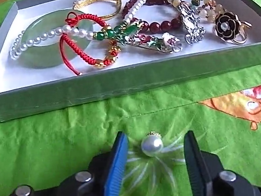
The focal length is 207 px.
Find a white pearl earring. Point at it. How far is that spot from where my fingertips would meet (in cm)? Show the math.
Where the fingertips would meet: pixel (155, 141), depth ≈ 13.1 cm
White pearl earring: pixel (152, 145), depth ≈ 12.2 cm
Ahead = object depth - fingertip depth = 12.2 - 13.1 = -0.9 cm
Right of the fingertips ≈ -0.2 cm
Down from the fingertips ≈ 0.1 cm
Straight-line distance = √(ahead² + right² + down²) = √((-0.9)² + (-0.2)² + 0.1²) = 0.9 cm
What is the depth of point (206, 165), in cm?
8.5
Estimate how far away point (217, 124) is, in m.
0.144
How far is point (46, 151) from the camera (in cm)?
12.4
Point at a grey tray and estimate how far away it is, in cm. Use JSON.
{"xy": [122, 84], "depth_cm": 14.7}
